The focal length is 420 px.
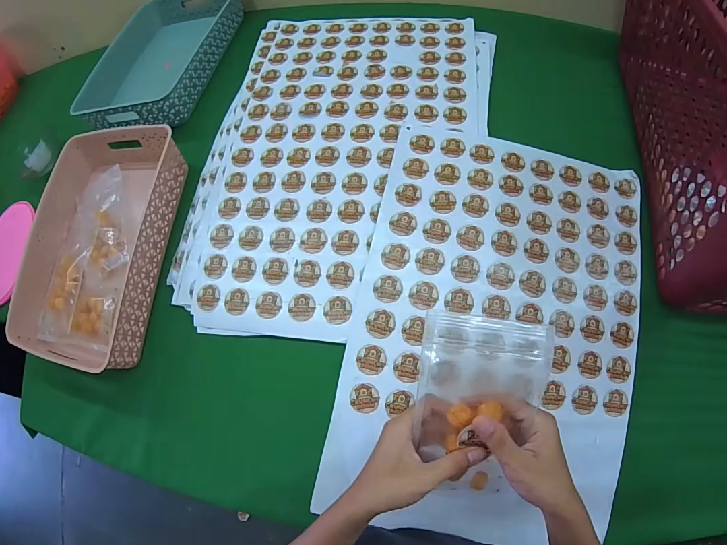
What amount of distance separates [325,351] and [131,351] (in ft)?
0.795

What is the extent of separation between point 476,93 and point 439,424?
433 millimetres

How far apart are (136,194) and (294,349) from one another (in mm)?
326

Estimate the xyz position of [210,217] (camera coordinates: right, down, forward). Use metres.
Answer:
(-0.194, -0.070, 0.498)

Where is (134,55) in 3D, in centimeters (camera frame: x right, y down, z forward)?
(-46.1, -43.3, 64.8)

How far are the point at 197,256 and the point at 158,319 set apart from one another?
0.302 feet

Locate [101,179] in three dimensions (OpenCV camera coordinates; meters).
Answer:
(-0.408, -0.148, 0.537)

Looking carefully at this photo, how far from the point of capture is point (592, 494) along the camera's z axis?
0.345 metres

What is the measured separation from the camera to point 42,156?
1.874 feet

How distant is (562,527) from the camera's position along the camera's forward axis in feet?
0.823

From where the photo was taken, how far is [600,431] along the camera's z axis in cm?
36.6

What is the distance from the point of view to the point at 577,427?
374mm

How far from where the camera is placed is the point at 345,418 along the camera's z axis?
409mm

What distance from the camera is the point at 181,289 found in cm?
47.4

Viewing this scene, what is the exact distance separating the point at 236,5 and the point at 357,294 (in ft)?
1.907

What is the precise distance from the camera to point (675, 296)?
0.362 m

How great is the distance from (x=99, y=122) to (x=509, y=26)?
0.695 m

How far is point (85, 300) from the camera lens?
472 millimetres
